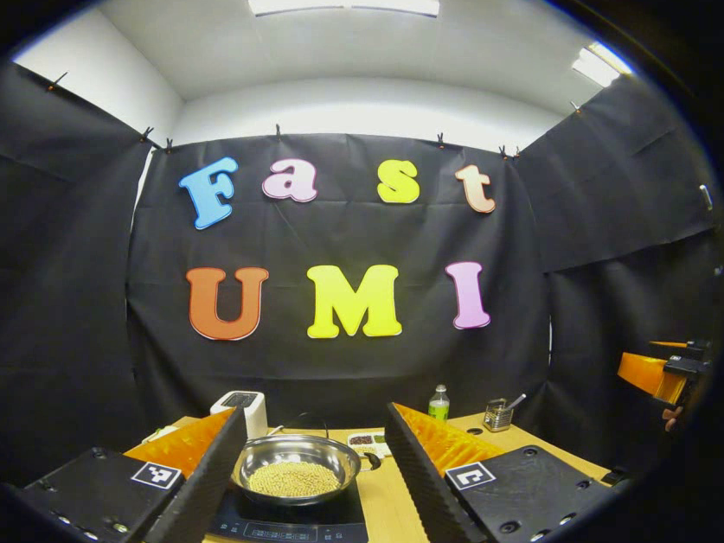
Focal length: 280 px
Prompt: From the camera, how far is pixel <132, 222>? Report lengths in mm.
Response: 857 mm, roughly.

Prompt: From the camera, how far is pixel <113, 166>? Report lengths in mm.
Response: 687 mm, roughly.

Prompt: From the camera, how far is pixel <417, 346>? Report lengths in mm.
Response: 937 mm, roughly.

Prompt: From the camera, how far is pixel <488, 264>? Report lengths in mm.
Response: 1015 mm, roughly.

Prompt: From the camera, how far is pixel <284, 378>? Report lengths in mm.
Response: 851 mm, roughly.

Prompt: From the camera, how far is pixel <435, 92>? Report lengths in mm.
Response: 1377 mm, roughly.

